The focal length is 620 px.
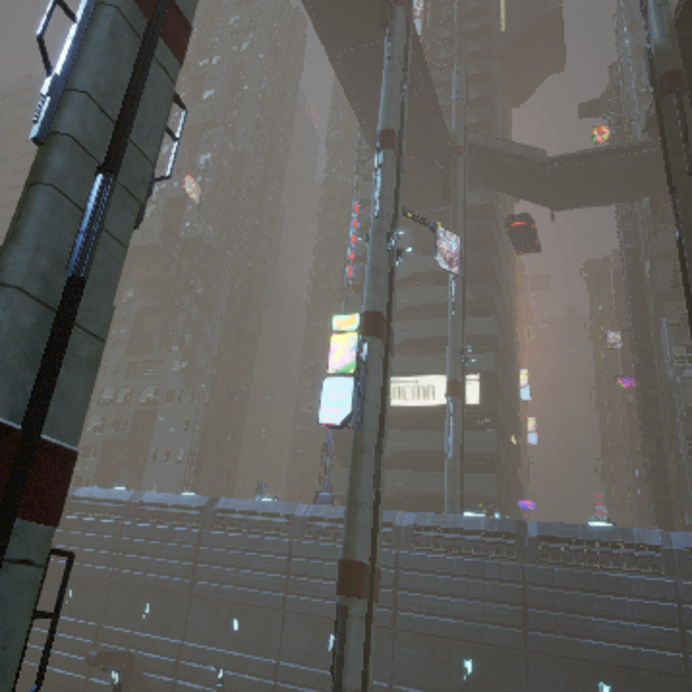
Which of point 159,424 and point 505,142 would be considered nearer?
point 505,142

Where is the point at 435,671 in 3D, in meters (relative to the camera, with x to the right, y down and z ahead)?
(3.90, 15.08, 30.48)

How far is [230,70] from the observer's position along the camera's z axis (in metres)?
76.3

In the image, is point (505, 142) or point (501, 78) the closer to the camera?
point (505, 142)

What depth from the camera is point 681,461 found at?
4093 centimetres

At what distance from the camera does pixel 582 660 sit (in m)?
28.8

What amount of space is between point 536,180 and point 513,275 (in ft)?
62.5

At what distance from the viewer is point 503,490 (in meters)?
47.2

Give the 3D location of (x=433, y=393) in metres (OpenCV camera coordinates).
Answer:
(6.15, 3.37, 47.61)

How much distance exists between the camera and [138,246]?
6561 centimetres

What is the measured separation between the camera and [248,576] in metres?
34.8

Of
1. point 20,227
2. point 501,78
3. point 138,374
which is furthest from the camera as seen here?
point 501,78

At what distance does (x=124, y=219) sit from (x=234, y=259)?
187 feet

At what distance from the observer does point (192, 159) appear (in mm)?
72337

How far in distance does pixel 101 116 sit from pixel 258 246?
62749 millimetres

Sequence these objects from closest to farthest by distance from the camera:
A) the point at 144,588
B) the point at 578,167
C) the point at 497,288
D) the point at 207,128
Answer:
the point at 144,588 → the point at 578,167 → the point at 497,288 → the point at 207,128

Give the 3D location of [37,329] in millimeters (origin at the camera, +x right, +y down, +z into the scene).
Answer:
(-4394, -242, 8246)

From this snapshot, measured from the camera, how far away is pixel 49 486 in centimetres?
833

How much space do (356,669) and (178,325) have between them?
48362mm

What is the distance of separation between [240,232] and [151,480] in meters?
28.2

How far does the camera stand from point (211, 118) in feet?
237

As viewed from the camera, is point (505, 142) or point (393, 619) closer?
point (393, 619)

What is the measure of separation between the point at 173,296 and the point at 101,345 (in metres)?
54.3
